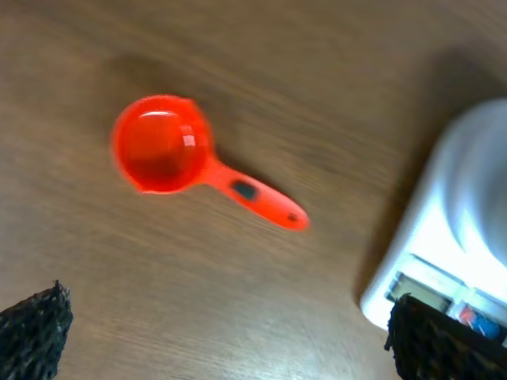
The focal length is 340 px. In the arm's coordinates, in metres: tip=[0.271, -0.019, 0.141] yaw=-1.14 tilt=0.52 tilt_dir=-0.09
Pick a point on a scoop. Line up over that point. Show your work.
Scoop: pixel (168, 162)
Where the gripper would land: (175, 236)
Gap right in the picture ~ -0.006 m
Gap up in the picture ~ 0.050 m
Picture right, in the arm's axes = (cos(yaw), sin(yaw)) = (cos(-1.14), sin(-1.14)) = (0.418, -0.909)
Picture up, in the arm's axes = (-sin(yaw), cos(yaw)) = (0.909, 0.418)
Move = gap right * picture right + gap up * picture up = -0.006 * (0.418, -0.909) + 0.050 * (0.909, 0.418) = (0.043, 0.026) m
Target = tip + move = (0.271, -0.019) + (0.043, 0.026) = (0.314, 0.007) m
Length of the move = sqrt(0.043**2 + 0.026**2) = 0.050 m
Lined up to begin with (within 0.02 m)? 0.050 >= 0.02, so no
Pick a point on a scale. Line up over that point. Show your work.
Scale: pixel (440, 265)
Where the gripper would land: (175, 236)
Gap right in the picture ~ 0.208 m
Gap up in the picture ~ -0.027 m
Picture right, in the arm's axes = (cos(yaw), sin(yaw)) = (cos(-1.14), sin(-1.14)) = (0.418, -0.909)
Picture up, in the arm's axes = (-sin(yaw), cos(yaw)) = (0.909, 0.418)
Move = gap right * picture right + gap up * picture up = 0.208 * (0.418, -0.909) + (-0.027) * (0.909, 0.418) = (0.062, -0.200) m
Target = tip + move = (0.271, -0.019) + (0.062, -0.200) = (0.333, -0.219) m
Length of the move = sqrt(0.062**2 + (-0.200)**2) = 0.209 m
Lined up to begin with (within 0.02 m)? 0.209 >= 0.02, so no
